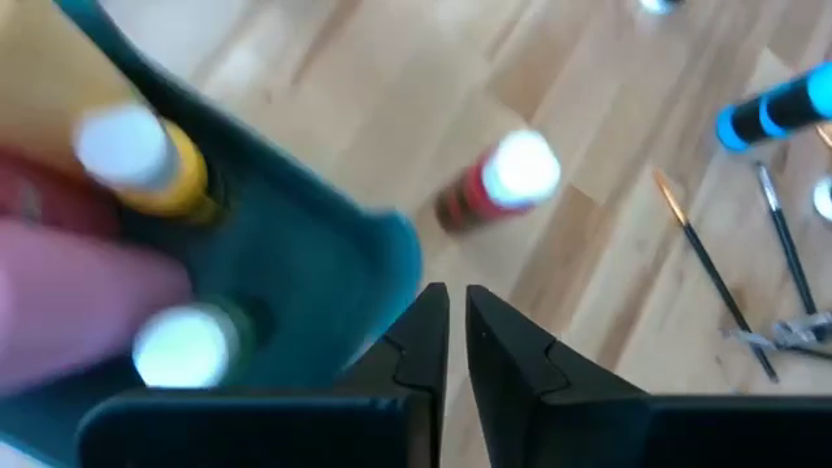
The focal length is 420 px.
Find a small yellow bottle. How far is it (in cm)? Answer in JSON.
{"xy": [137, 154], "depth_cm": 13.7}
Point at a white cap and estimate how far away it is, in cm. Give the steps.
Location: (521, 170)
Edges: (485, 187), (552, 153)
Size in the image = √((552 − 485)² + (187 − 153)²) = 75 px
Actual size ≈ 3.0 cm
Distance = focal length × actual size ÷ size in the image = 420 × 3.0 ÷ 75 = 16.8 cm
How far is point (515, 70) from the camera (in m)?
0.285
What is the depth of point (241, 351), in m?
0.159
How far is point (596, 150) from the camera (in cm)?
29.0
